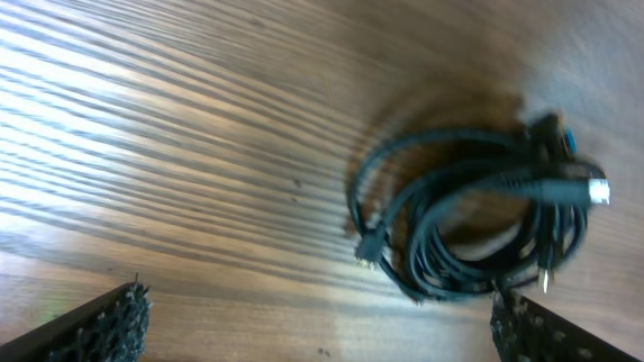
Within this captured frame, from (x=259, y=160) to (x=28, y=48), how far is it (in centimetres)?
10.4

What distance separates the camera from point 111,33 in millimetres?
145

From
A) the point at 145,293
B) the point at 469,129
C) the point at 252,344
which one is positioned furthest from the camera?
the point at 252,344

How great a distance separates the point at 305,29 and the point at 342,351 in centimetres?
25.1

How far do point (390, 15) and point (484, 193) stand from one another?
0.130 metres

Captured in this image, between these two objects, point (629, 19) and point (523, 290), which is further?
point (523, 290)

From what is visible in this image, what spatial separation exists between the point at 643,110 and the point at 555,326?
0.713ft

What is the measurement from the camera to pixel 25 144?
0.164 meters

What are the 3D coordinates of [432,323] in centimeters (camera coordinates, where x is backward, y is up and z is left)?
(-30.1, -11.8, -9.1)

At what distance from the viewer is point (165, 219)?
199mm

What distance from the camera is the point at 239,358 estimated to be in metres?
0.282

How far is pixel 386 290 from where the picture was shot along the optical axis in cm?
26.6

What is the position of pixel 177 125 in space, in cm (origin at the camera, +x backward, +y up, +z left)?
(-17.1, 2.6, 6.8)

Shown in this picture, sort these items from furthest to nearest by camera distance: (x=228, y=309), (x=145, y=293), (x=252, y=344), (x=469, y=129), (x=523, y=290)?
(x=523, y=290), (x=252, y=344), (x=228, y=309), (x=145, y=293), (x=469, y=129)

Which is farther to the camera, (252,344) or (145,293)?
(252,344)

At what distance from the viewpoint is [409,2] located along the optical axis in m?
0.158

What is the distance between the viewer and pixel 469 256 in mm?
261

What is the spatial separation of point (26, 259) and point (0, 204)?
37 millimetres

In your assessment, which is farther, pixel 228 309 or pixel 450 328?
pixel 450 328

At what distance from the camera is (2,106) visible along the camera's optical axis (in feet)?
0.503

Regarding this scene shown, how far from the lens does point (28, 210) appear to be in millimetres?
182

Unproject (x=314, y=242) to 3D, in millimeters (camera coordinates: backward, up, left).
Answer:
(-228, -38, 5)

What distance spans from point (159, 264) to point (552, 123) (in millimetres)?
229
